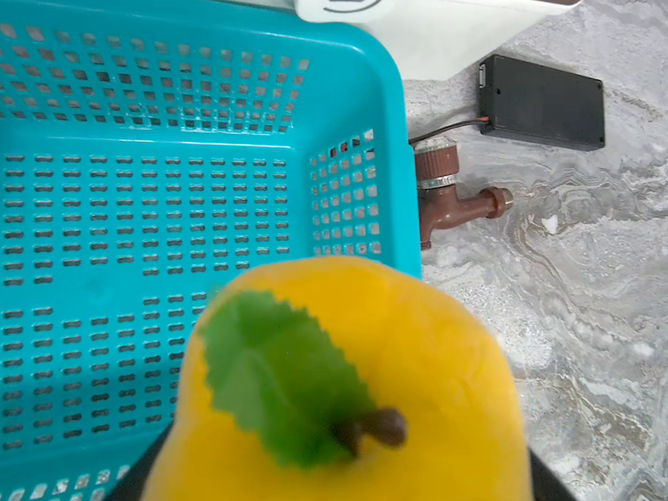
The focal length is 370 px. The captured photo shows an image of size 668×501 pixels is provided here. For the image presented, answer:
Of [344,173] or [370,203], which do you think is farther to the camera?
[344,173]

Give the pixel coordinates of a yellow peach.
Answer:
(421, 347)

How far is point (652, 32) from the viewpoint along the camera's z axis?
0.437 m

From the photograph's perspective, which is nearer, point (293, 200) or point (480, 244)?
point (293, 200)

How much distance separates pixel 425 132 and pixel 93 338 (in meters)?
0.293

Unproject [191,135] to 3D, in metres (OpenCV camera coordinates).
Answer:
(-0.099, -0.076, 0.258)

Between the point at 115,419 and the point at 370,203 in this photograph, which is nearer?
the point at 370,203

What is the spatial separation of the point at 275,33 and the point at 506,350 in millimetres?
322

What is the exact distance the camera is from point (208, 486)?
0.201 ft

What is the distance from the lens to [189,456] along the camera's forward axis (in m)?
0.065

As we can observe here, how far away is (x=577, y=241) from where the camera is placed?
1.276 ft

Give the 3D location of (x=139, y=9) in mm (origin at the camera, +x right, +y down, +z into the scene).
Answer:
(-88, -102, 163)

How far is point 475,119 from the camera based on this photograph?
327 millimetres

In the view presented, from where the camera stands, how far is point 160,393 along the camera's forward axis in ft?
0.847

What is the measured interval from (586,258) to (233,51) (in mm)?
395

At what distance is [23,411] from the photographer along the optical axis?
9.21 inches

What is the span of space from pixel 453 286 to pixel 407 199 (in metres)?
0.158

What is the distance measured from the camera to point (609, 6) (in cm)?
41.3
